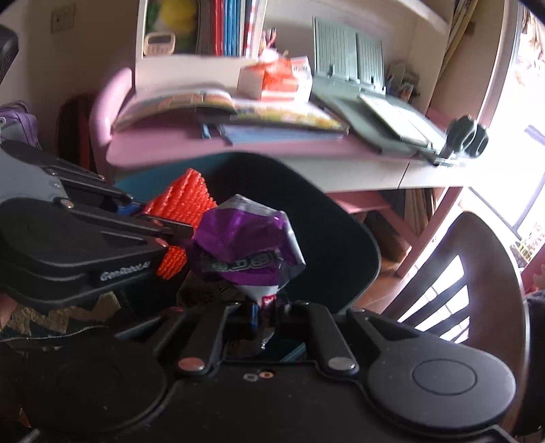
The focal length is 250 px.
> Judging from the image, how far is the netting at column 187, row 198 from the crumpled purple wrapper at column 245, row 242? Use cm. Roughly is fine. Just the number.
8
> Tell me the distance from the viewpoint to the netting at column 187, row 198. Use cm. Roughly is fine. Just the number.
17
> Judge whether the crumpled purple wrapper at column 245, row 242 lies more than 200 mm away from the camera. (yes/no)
No
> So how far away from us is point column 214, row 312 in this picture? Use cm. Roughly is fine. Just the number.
9
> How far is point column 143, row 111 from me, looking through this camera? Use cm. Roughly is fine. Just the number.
30
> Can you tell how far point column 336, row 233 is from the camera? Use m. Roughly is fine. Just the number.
0.26
